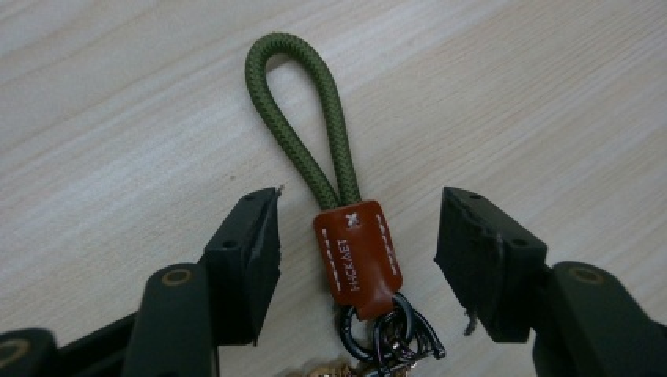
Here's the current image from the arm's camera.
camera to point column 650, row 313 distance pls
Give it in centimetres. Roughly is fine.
15

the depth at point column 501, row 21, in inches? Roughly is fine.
6

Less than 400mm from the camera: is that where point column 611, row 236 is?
yes

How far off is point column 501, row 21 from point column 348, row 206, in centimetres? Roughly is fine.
10

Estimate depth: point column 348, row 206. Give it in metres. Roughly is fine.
0.12

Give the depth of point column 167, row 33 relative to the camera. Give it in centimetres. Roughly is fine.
12

